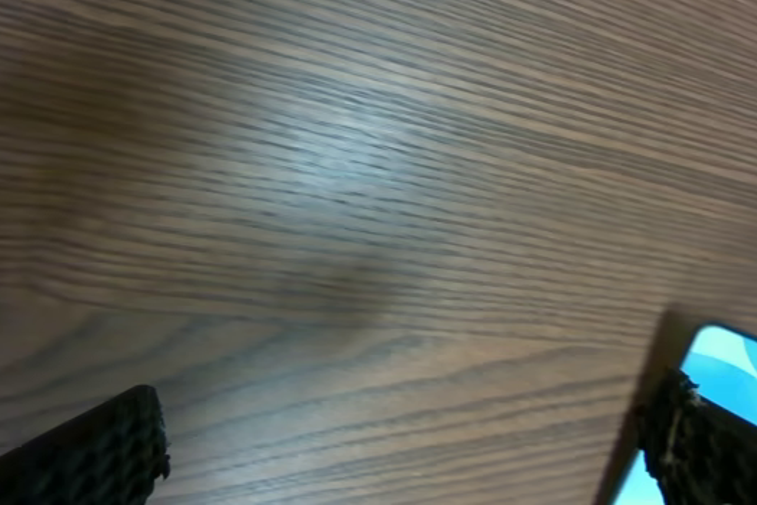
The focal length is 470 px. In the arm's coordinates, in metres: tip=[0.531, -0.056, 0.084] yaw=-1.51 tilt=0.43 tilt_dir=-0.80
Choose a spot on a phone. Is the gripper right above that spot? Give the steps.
Phone: pixel (744, 387)
Going straight down, the gripper lands at: (312, 296)
Error right in the image ≈ 0.217 m
Error up in the image ≈ -0.060 m
Image right, in the arm's axes = (cos(yaw), sin(yaw)) = (cos(-1.51), sin(-1.51)) = (0.061, -0.998)
Image up, in the arm's axes = (-sin(yaw), cos(yaw)) = (0.998, 0.061)
Move = error right × image right + error up × image up = 0.217 × (0.061, -0.998) + (-0.060) × (0.998, 0.061) = (-0.047, -0.220) m
Target = tip + move = (0.531, -0.056) + (-0.047, -0.220) = (0.484, -0.276) m
Distance to move = √((-0.047)² + (-0.220)²) = 0.225 m
Lined up (within 0.02 m)? 0.225 ≥ 0.02, so no
